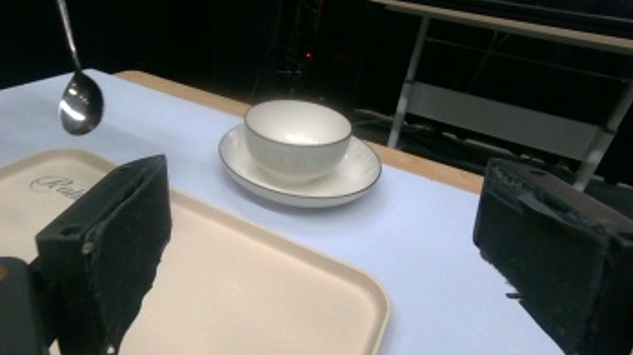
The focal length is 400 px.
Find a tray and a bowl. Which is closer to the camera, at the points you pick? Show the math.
Tray: pixel (261, 310), depth: about 28.5 cm
Bowl: pixel (295, 130), depth: about 46.7 cm
Compare the depths: 28.5 < 46.7
Answer: tray
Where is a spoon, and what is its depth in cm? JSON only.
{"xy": [80, 104], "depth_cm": 30.0}
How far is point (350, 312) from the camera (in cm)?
29.2
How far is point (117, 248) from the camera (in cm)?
7.1
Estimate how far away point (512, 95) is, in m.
1.932
